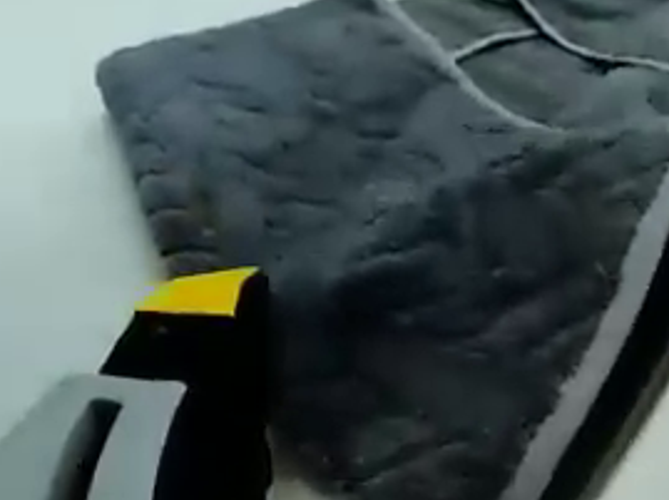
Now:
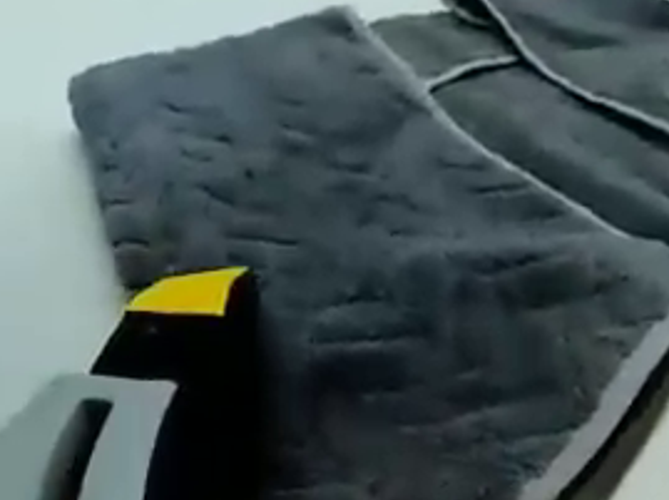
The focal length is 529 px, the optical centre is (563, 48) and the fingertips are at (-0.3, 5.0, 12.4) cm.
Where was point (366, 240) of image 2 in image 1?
[394, 199]
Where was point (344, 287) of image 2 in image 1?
[377, 242]
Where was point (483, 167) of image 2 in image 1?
[507, 130]
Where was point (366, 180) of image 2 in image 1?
[394, 145]
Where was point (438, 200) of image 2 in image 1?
[464, 160]
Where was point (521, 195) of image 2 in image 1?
[541, 153]
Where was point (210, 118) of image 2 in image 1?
[241, 91]
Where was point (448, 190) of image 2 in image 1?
[474, 151]
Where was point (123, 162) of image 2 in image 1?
[157, 134]
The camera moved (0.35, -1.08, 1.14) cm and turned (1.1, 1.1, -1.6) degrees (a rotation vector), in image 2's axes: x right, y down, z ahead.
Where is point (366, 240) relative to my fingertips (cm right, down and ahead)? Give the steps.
In image 1: (394, 199)
Lens distortion: too large to triangulate
Estimated depth ~ 16.0 cm
Right of the camera ~ -6.6 cm
Down from the camera ~ 6.4 cm
Offset = (right, down, depth) - fingertips = (-6.6, 6.4, 16.0) - (-0.3, 5.0, 12.4) = (-6.3, 1.4, 3.6) cm
Would closing now pinch that exact spot? no
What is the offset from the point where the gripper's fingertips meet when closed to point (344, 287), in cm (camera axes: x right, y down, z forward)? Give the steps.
In image 1: (377, 242)
Lens distortion: too large to triangulate
Estimated depth ~ 13.7 cm
Right of the camera ~ -6.5 cm
Down from the camera ~ 7.2 cm
Offset = (right, down, depth) - fingertips = (-6.5, 7.2, 13.7) - (-0.3, 5.0, 12.4) = (-6.2, 2.2, 1.3) cm
Would closing now pinch that exact spot? no
